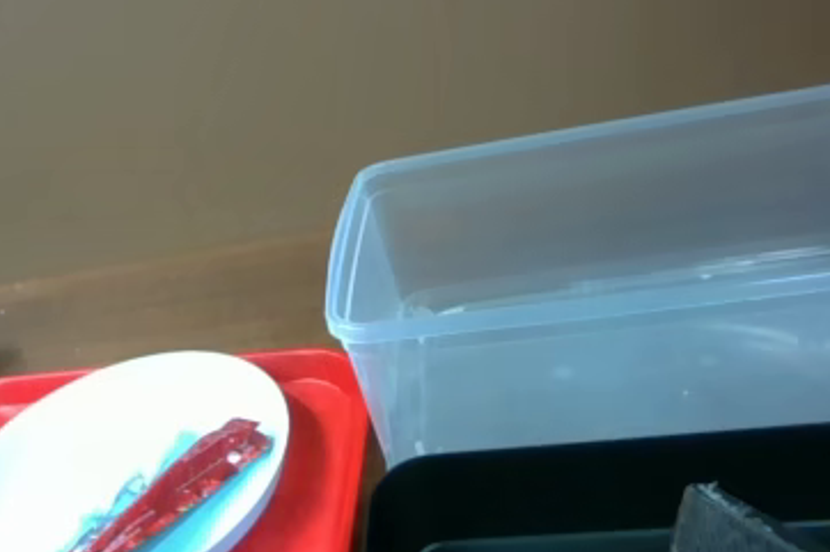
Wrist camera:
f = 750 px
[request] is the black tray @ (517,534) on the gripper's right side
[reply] yes
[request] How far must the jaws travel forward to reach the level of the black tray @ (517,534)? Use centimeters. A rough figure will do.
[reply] 16 centimeters
